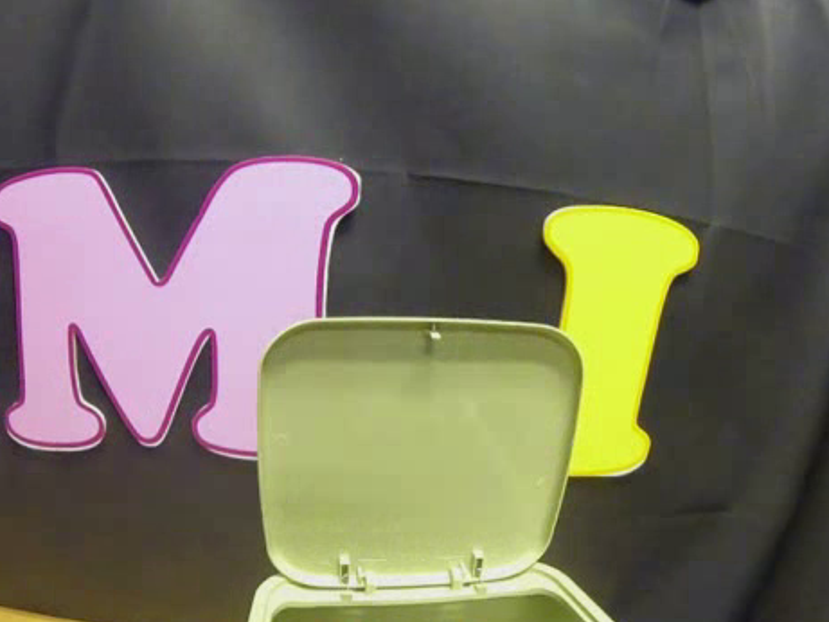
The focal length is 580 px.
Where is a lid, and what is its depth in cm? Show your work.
Pixel: (412, 407)
Endpoints: (260, 450), (569, 457)
Span in the image = √((569 − 260)² + (457 − 450)²) = 309 px
Real span ≈ 19.3 cm
Distance = focal length × real span ÷ span in the image = 580 × 19.3 ÷ 309 = 36.2 cm
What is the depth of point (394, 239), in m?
0.48
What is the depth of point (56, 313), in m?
0.46
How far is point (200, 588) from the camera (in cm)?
60.9
